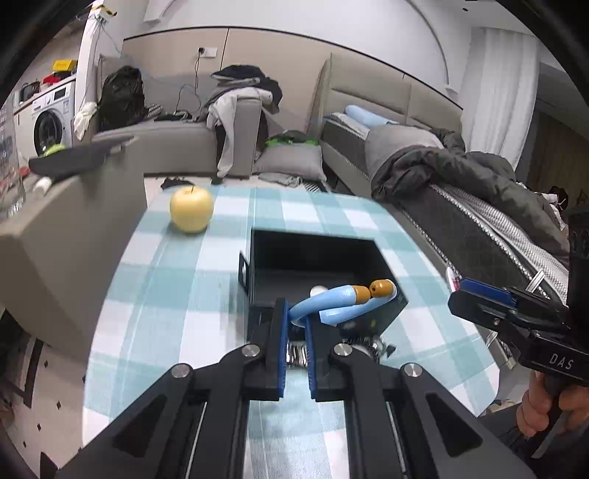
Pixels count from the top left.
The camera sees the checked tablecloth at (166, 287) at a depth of 0.9 ft.
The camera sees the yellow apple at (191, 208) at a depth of 1.0 ft.
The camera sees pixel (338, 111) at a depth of 5.3 ft.
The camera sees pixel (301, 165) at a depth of 4.6 ft.
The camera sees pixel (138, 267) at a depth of 0.9 ft.
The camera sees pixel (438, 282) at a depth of 1.3 ft.
